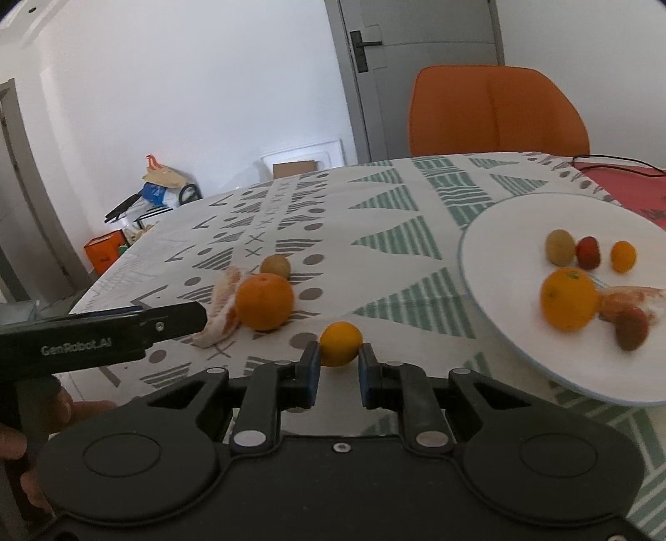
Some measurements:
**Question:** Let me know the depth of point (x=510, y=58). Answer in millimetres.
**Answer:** 1131 millimetres

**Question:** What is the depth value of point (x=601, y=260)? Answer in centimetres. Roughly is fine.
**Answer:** 19 centimetres

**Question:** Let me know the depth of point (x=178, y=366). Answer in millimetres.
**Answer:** 203 millimetres

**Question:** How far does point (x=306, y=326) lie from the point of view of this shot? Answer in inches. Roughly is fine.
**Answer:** 8 inches

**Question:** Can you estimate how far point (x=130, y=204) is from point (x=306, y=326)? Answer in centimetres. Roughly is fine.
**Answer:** 205 centimetres

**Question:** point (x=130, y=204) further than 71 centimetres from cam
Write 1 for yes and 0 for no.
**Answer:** 1

